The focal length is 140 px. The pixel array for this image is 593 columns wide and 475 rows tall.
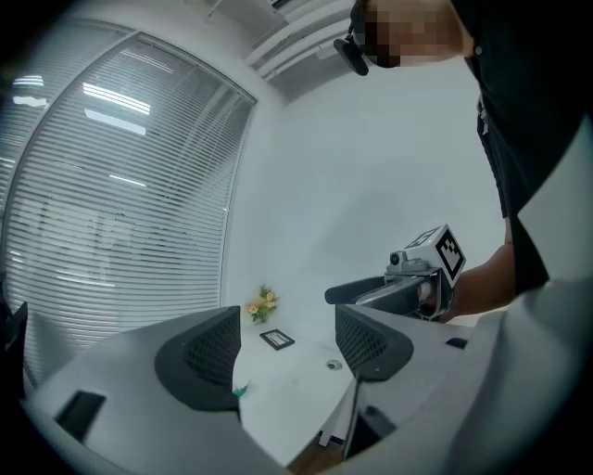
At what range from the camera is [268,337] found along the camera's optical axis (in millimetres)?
638

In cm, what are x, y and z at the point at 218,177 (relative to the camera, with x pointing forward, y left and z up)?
(68.7, 43.3, 33.6)

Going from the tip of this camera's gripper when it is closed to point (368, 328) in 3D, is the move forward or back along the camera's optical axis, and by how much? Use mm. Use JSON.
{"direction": "back", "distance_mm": 53}

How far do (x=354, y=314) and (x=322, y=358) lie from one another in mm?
637

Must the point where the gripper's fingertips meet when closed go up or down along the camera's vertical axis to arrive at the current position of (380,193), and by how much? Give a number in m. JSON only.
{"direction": "up", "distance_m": 0.256}

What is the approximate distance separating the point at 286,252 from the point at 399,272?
66.8 cm

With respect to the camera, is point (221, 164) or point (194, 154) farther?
point (221, 164)

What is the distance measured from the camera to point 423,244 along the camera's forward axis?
0.152 m

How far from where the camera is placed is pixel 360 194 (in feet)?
2.023

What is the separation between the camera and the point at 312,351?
54.7 centimetres

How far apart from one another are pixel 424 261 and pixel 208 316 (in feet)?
0.761

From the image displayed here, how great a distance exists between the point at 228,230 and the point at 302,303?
1.823 feet

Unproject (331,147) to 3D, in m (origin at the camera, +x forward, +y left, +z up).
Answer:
(0.749, -0.214, 0.551)

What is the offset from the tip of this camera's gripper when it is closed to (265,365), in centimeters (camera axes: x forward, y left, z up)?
(32.5, 12.9, -45.2)

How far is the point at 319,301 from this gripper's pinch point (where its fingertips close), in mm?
609

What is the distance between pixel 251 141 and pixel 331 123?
558 mm

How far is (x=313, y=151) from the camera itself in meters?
0.821

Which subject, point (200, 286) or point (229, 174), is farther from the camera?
point (229, 174)

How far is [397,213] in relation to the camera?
1.684ft

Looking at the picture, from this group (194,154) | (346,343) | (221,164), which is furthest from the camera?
(221,164)

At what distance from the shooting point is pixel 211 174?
65.9 cm

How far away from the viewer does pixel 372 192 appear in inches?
23.16

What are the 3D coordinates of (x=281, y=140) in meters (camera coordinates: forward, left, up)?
(1.033, 0.123, 0.816)

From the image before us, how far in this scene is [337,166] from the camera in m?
0.708

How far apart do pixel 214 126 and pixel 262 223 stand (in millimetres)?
689

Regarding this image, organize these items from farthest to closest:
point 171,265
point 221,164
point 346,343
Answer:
point 221,164, point 171,265, point 346,343

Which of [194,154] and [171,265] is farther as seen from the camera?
[194,154]
